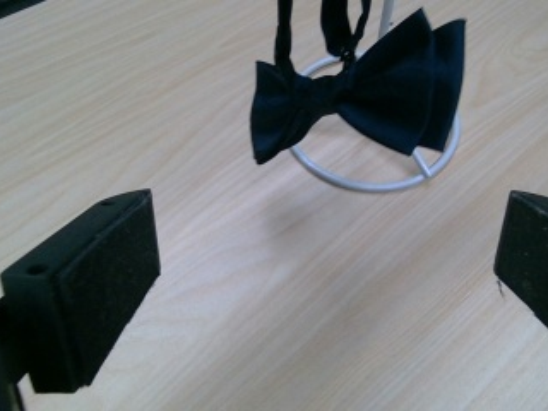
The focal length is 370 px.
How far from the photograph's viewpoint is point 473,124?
280 mm

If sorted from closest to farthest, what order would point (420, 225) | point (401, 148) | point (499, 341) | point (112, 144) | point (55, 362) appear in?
1. point (55, 362)
2. point (401, 148)
3. point (499, 341)
4. point (420, 225)
5. point (112, 144)

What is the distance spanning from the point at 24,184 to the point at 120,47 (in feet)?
0.492

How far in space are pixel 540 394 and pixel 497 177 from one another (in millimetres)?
141

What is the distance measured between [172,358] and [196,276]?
49 mm

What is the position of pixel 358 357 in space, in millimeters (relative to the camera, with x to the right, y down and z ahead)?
(49, 87, 211)

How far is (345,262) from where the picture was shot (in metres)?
0.237

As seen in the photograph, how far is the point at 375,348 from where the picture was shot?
0.212m

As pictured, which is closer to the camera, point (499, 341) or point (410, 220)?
point (499, 341)

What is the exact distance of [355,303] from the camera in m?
0.224

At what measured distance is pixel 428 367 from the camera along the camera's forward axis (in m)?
0.205

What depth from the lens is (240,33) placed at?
1.138 ft

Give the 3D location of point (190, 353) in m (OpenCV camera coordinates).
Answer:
(-0.048, 0.086, 0.220)

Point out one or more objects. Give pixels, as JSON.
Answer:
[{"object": "white wire stand", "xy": [384, 175]}]

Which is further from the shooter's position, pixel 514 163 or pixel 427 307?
pixel 514 163

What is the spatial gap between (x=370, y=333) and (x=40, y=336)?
0.188m

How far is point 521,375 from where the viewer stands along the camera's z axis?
19.8cm

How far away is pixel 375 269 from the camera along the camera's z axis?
233 mm
